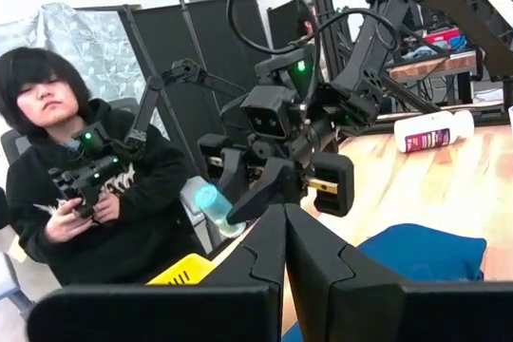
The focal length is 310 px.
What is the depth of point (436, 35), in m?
1.868
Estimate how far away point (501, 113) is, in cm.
63.0
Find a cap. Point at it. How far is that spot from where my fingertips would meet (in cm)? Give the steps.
Where the fingertips would meet: at (289, 222), depth ≈ 10.9 cm
Cap: at (465, 119), depth ≈ 57.6 cm
Ahead = object depth - fingertip depth = 57.6 - 10.9 = 46.7 cm
Right of the fingertips ≈ 37.7 cm
Down from the fingertips ≈ -11.4 cm
Distance = √(ahead² + right² + down²) = √(46.7² + 37.7² + (-11.4)²) = 61.1 cm
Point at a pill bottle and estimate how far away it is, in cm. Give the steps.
Location: (428, 131)
Opposite edges: (431, 114), (437, 147)
Size in the image = √((437 - 431)² + (147 - 114)²) = 34 px
Real size ≈ 6.5 cm
Depth = focal length · real size / size in the image = 310 · 6.5 / 34 = 59.3 cm
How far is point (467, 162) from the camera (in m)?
0.522
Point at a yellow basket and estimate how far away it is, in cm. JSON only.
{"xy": [192, 267], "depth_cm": 37.5}
